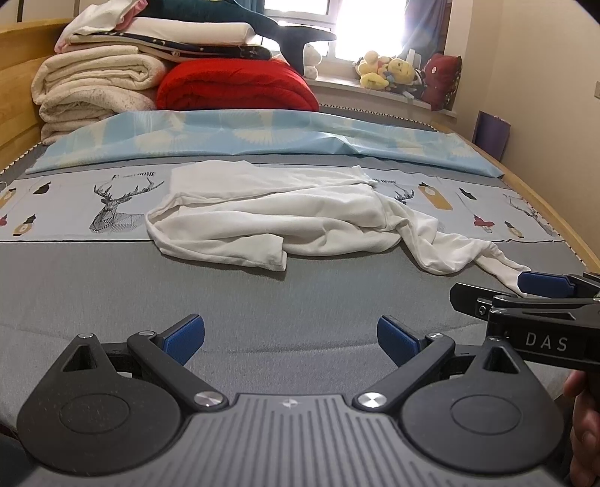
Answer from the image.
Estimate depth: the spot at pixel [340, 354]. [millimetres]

300

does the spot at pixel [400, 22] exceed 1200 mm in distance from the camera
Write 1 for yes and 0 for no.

1

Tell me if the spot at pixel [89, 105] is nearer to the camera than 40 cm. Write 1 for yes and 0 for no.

0

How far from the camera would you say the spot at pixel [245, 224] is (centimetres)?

39.5

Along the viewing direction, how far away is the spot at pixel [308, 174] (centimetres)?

65.2

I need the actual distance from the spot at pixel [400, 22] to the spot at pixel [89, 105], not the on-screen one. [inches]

83.5

